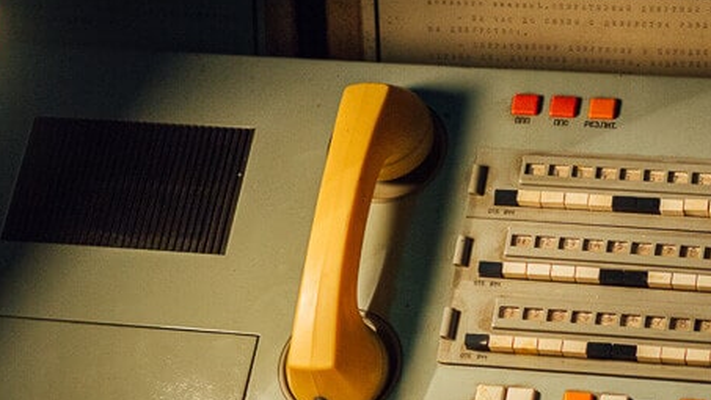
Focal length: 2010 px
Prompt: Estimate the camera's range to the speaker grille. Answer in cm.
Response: 133 centimetres

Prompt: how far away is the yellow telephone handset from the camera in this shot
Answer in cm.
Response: 119 centimetres

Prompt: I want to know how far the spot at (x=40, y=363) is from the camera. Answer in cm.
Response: 126 centimetres

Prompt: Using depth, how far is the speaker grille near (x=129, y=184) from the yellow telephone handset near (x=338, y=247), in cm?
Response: 20 centimetres

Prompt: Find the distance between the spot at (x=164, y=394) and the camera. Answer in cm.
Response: 124 centimetres

